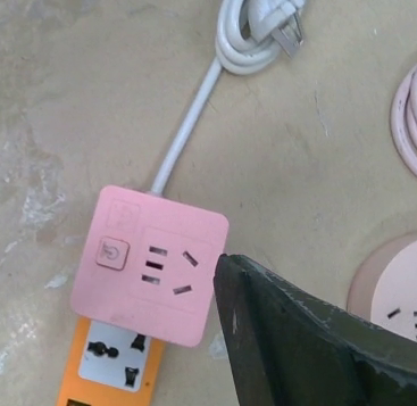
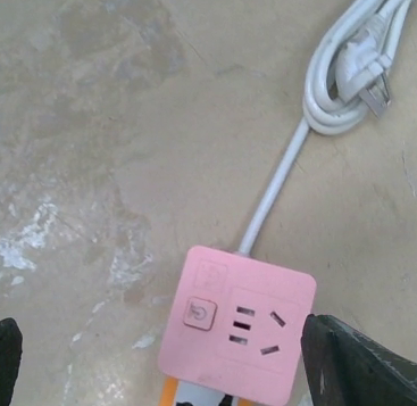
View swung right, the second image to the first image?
Yes
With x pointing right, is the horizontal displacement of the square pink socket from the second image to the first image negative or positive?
Negative
